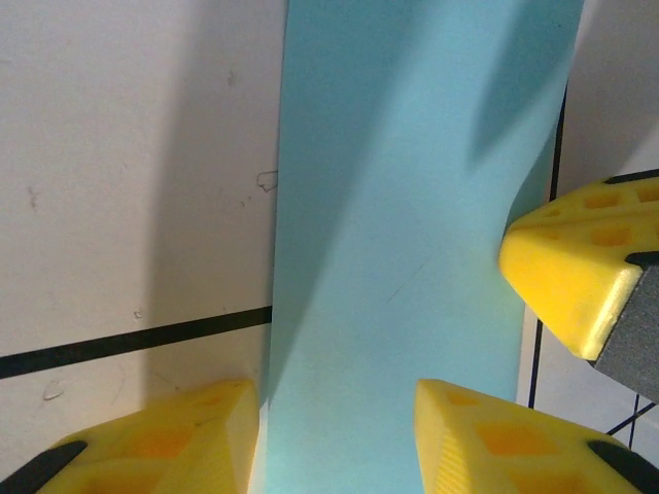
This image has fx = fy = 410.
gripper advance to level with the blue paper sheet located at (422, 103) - 4.3cm
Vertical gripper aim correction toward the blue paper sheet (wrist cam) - up
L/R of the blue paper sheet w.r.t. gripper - right
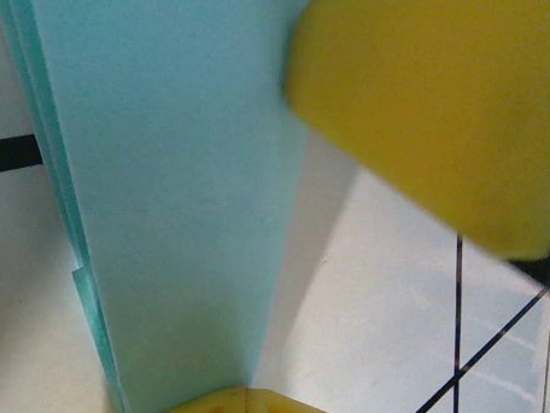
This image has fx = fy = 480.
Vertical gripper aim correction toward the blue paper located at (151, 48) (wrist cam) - up
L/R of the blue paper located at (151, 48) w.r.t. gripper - left
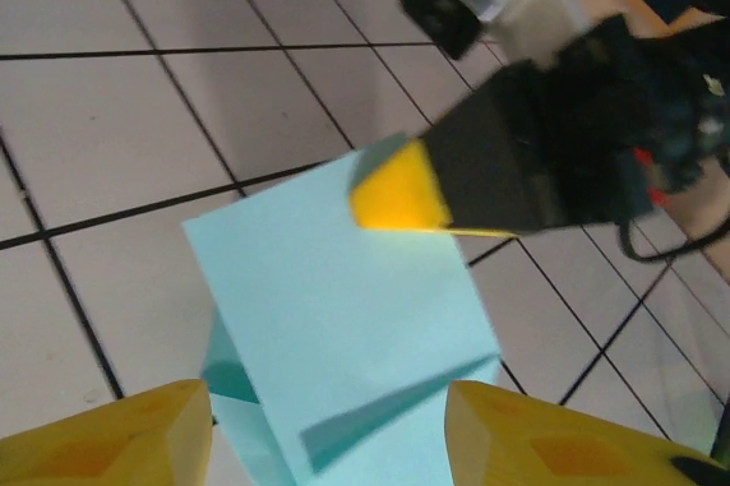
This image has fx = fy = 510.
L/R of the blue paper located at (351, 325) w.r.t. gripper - right
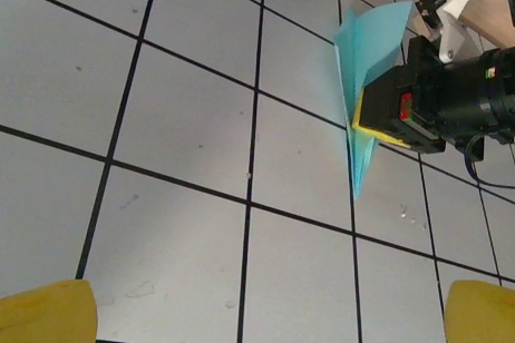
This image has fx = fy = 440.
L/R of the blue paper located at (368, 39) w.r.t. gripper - right
